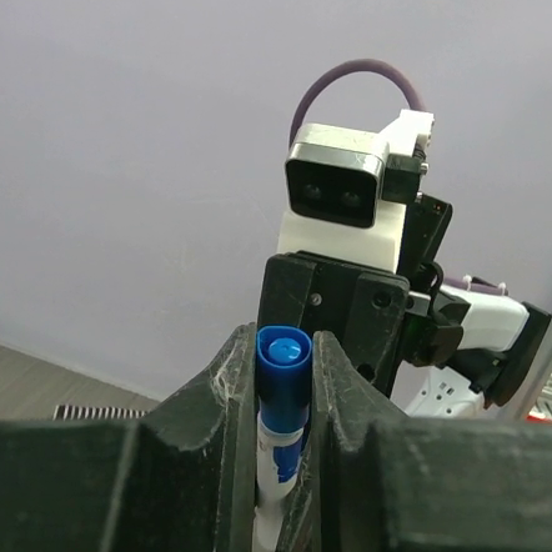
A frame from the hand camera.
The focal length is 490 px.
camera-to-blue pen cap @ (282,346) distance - 12 cm
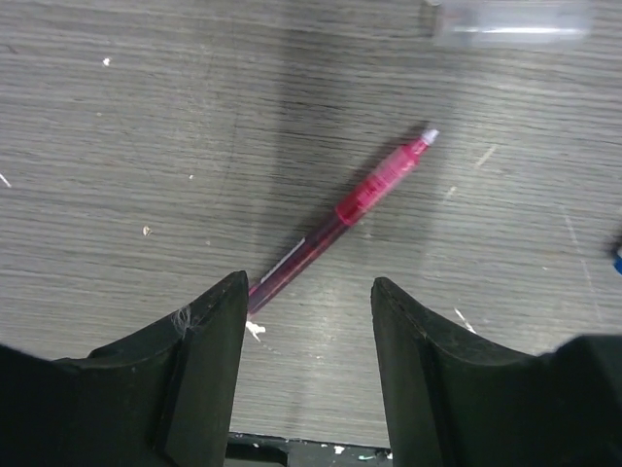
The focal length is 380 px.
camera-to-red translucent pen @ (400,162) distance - 13 cm
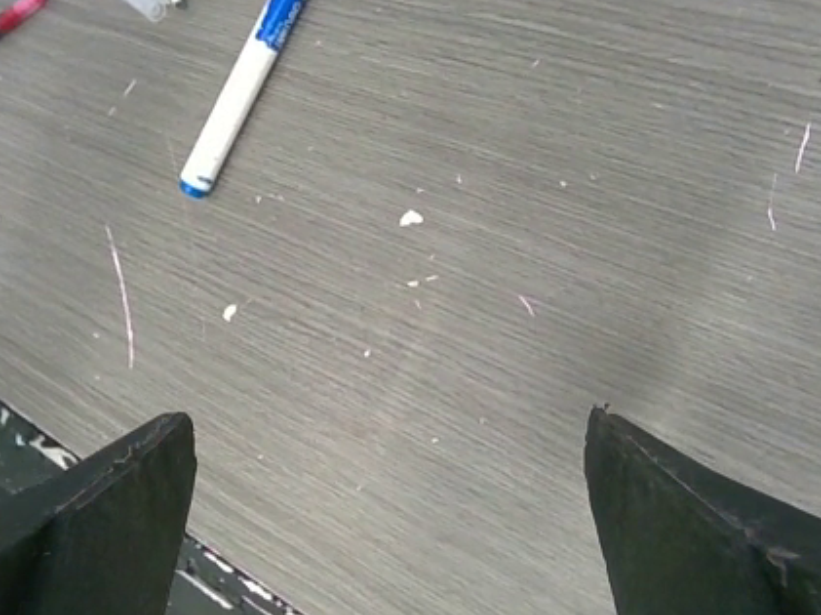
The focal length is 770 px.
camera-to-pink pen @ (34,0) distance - 43 cm
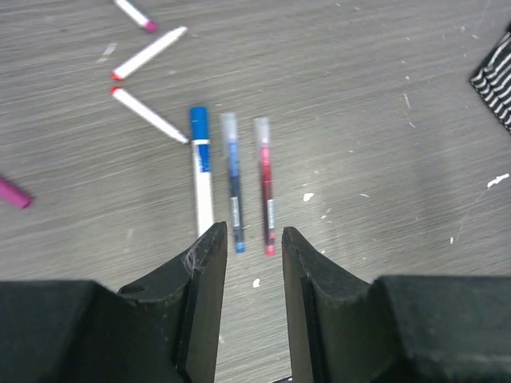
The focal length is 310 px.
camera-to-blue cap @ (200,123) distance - 30 cm
